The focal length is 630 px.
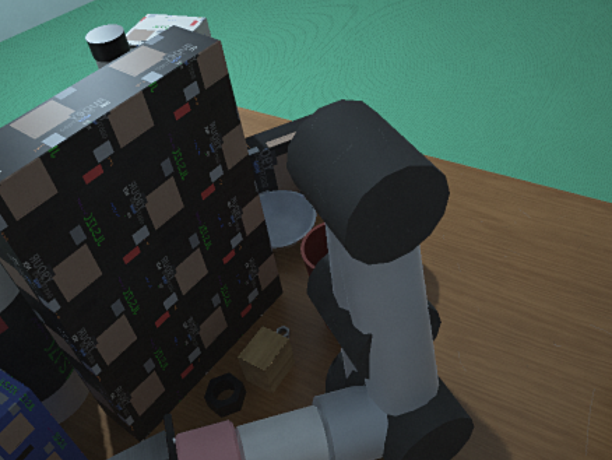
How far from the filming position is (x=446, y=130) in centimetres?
218.3

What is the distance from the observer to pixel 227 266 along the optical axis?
0.585m

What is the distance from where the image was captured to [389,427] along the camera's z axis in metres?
0.473

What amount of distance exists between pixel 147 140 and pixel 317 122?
0.137m

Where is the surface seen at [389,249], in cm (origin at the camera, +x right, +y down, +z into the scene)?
(5.1, 1.2, 38.1)

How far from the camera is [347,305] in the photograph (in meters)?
0.448

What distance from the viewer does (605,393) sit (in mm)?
555

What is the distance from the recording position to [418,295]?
42.1cm

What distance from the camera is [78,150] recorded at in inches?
16.16

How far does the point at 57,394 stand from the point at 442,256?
15.88 inches

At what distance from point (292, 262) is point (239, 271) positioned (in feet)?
0.391

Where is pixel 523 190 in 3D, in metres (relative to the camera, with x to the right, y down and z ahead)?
(0.262, -0.047, 0.742)

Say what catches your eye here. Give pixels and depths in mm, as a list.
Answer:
- box (130, 223): 471 mm
- bowl (287, 217): 758 mm
- nut (218, 389): 606 mm

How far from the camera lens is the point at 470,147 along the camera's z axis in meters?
2.104
